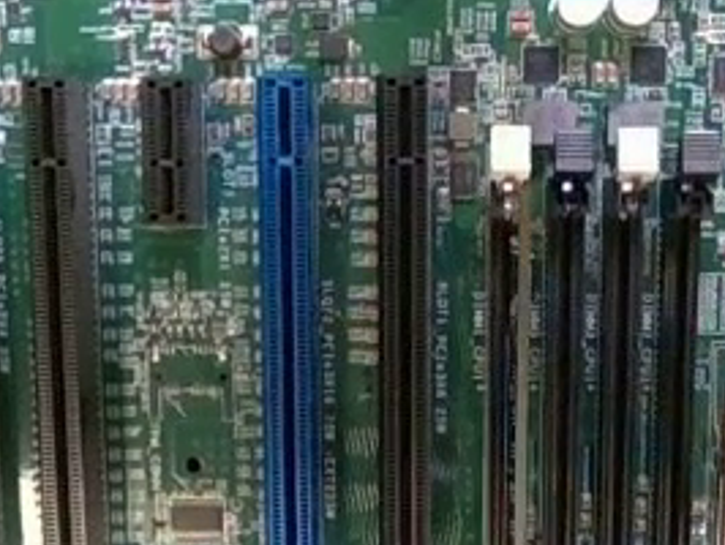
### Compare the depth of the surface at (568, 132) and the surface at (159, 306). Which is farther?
the surface at (159, 306)

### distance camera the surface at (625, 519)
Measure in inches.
~7.4 inches

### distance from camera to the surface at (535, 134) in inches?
~7.3 inches

